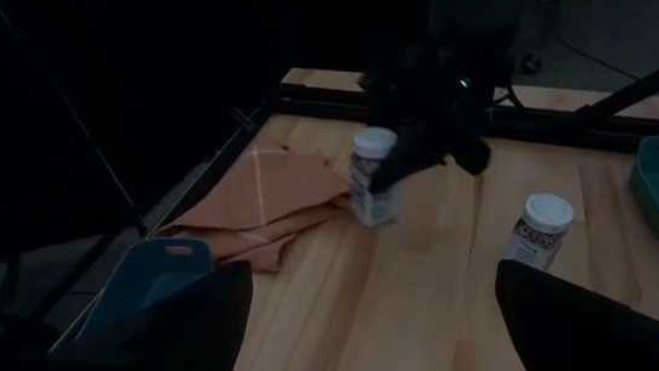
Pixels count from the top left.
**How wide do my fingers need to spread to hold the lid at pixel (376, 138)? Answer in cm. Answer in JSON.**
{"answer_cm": 4.0}

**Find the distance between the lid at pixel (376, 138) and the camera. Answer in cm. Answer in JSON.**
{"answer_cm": 40.1}

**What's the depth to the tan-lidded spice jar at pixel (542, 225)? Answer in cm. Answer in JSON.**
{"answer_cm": 37.6}

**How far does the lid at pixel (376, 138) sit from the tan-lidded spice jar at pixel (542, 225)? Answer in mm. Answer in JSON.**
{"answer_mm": 182}

